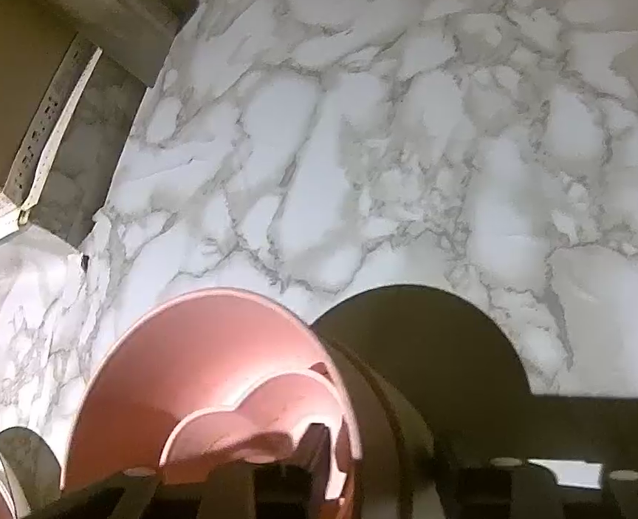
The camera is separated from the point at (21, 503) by 0.265 metres.
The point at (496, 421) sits 0.183 metres from the camera.
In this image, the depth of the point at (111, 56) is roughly 0.386 metres.
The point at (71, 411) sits 0.312 metres from the camera.
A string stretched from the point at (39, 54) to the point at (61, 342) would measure 0.209 metres.
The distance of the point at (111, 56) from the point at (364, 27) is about 0.200 metres.
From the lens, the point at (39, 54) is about 0.352 metres away.
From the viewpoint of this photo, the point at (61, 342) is 0.345 metres away.
